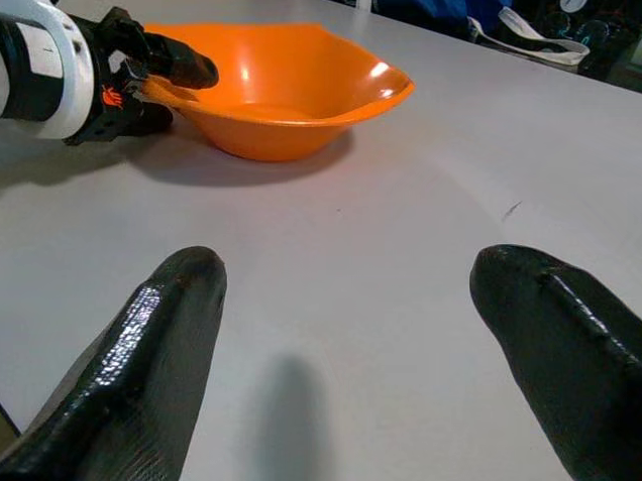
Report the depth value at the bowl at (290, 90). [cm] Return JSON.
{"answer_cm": 35.1}
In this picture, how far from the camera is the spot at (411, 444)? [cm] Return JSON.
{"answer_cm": 14.3}
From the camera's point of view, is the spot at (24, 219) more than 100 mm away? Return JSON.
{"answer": true}
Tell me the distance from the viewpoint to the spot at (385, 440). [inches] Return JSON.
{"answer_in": 5.6}
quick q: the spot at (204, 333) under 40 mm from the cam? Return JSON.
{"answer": false}
